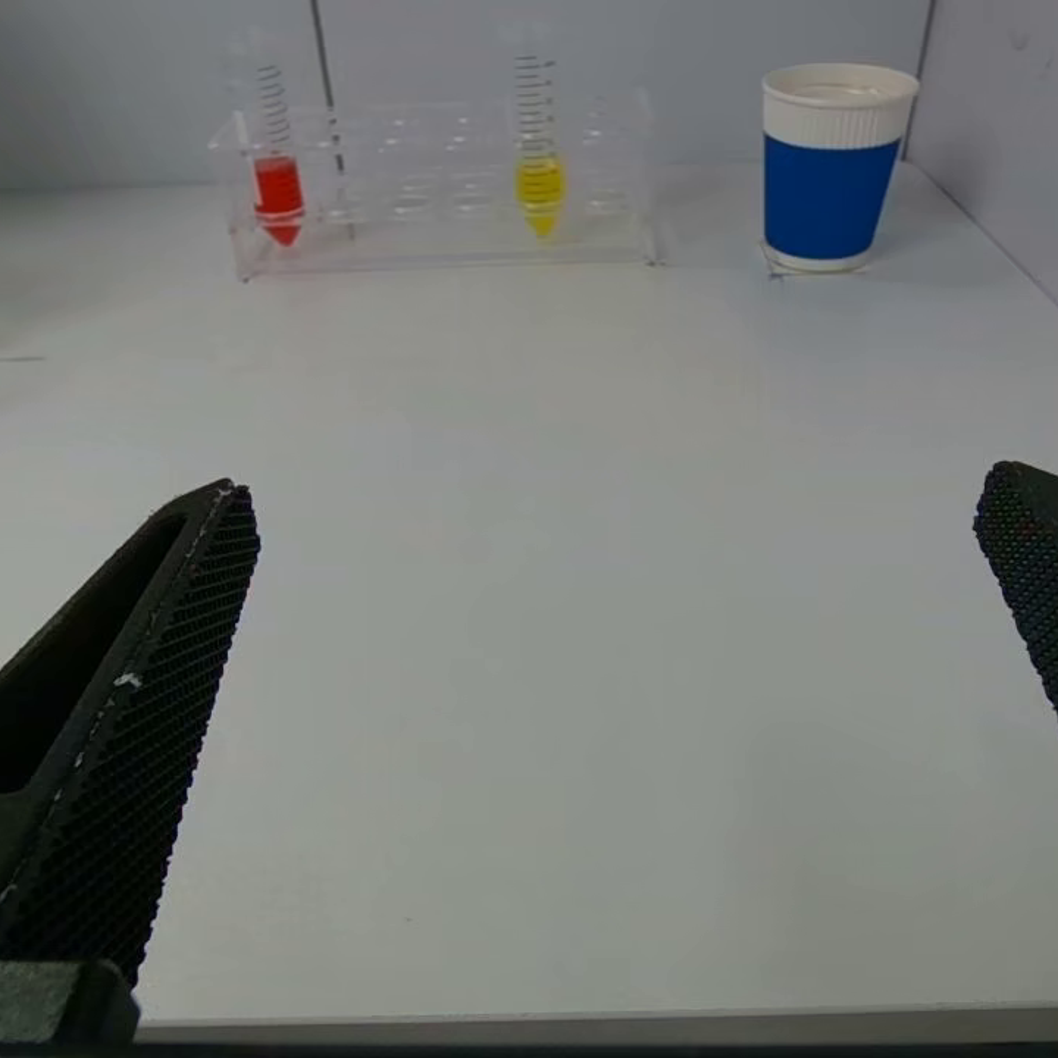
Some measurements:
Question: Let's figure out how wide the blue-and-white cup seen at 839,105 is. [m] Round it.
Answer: It measures about 0.06 m.

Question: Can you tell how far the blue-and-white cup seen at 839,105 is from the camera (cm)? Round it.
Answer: Approximately 46 cm.

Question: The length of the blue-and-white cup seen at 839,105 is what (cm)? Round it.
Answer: I make the blue-and-white cup seen at 839,105 about 11 cm.

